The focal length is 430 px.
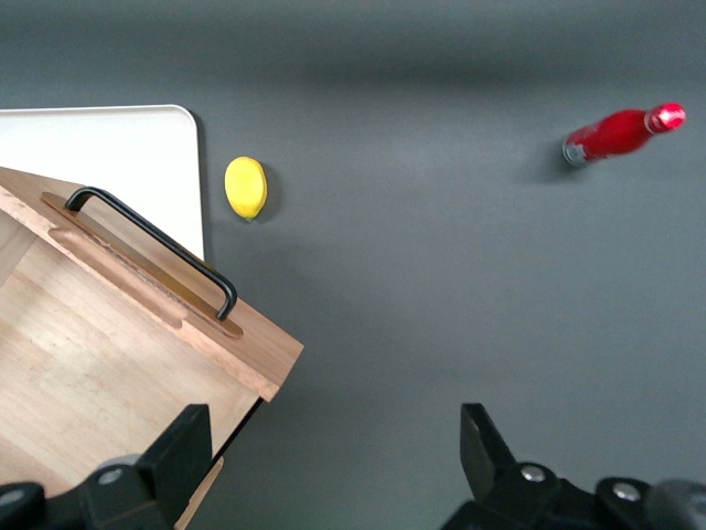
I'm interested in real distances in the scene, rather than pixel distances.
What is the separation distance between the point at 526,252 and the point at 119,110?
628mm

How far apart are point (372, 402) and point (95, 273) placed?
1.596 feet

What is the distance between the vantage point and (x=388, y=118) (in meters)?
0.612

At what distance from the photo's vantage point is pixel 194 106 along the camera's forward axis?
610 mm

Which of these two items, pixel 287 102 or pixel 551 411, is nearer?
pixel 287 102

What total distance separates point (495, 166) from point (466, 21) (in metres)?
0.208

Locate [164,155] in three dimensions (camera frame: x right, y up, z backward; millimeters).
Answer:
(-281, 160, -614)

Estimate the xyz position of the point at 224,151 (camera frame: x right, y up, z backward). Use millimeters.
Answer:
(-194, 165, -616)

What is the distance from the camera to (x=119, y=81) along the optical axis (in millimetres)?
607

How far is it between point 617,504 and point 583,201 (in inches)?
24.52

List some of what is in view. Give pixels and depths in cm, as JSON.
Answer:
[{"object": "handle", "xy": [156, 236], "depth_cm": 29.5}]

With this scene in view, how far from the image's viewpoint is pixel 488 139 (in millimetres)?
615

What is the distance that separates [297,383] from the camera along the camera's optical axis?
651 millimetres

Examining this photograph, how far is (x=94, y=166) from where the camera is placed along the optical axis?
615 mm

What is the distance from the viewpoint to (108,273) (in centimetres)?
25.6

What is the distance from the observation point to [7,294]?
369 millimetres

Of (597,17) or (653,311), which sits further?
(653,311)
